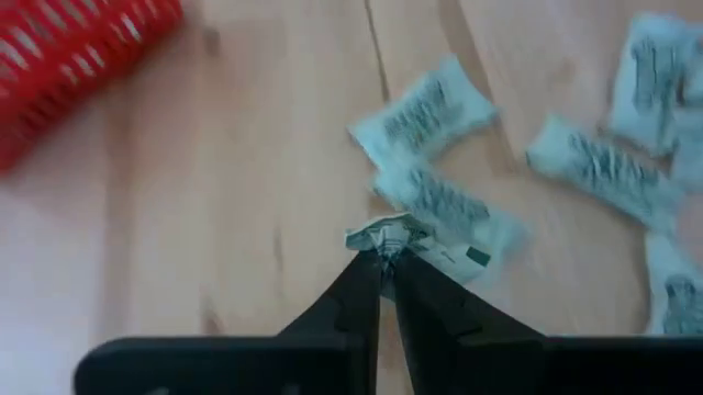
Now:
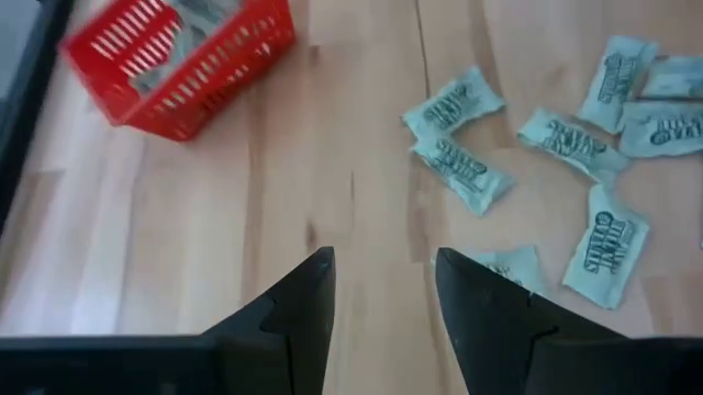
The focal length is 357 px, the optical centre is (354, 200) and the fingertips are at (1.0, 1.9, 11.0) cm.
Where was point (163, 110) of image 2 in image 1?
out of view
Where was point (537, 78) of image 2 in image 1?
[539, 73]
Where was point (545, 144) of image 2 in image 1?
[570, 171]
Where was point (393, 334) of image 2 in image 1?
out of view
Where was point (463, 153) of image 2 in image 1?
[451, 189]
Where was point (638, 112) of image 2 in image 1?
[694, 124]
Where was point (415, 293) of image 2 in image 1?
out of view
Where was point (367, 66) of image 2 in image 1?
[292, 56]
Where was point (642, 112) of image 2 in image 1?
[698, 124]
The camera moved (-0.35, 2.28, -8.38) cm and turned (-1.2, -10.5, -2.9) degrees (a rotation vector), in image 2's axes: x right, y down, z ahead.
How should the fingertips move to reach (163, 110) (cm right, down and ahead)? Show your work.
In image 1: out of view, so can't triangulate
Estimated depth ~ 23.6 cm
Right of the camera ~ -12.8 cm
Down from the camera ~ -6.1 cm
From the fingertips = (right, down, depth) - fingertips = (-12.8, -6.1, 23.6) - (1.0, 1.9, 11.0) = (-13.8, -8.0, 12.6) cm
Would closing now pinch that exact spot? no
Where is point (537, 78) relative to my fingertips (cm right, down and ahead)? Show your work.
In image 1: (539, 73)
Lens distortion: small
Without the rotation = (539, 73) rotated by (1.2, 10.5, 2.9) degrees = (642, 60)
Shift in x = 642 - 537 = 105 px
Pixels from centre = 642 - 354 = 288 px
Depth = (focal length * move right - pixels from centre * move ahead) / shift = (357 * (-0.35) - 288 * (-8.38)) / 105 = (-124.95 - (-2413.44)) / 105 = 2288.49 / 105 = 21.8 cm
Right of the camera = (x - centre x) * depth / focal length = (537 - 354) * 21.8 / 357 = 11.2 cm
Down from the camera = (y - centre y) * depth / focal length = (78 - 200) * 21.8 / 357 = -7.4 cm
From the fingertips = (right, down, depth) - fingertips = (11.2, -7.4, 21.8) - (1.0, 1.9, 11.0) = (10.2, -9.3, 10.8) cm
Would closing now pinch that exact spot? no
